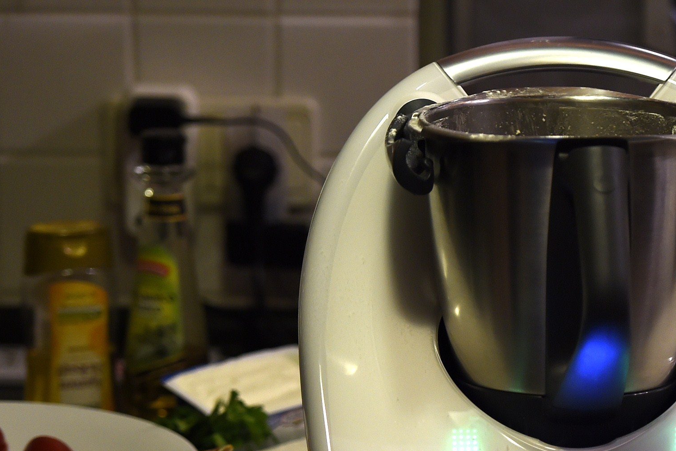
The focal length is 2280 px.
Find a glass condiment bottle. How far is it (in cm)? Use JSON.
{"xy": [163, 282], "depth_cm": 187.1}
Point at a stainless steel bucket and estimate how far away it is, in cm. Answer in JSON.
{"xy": [567, 234], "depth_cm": 137.9}
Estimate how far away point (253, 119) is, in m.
2.177
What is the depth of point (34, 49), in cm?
216.6
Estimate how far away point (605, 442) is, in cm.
146.6
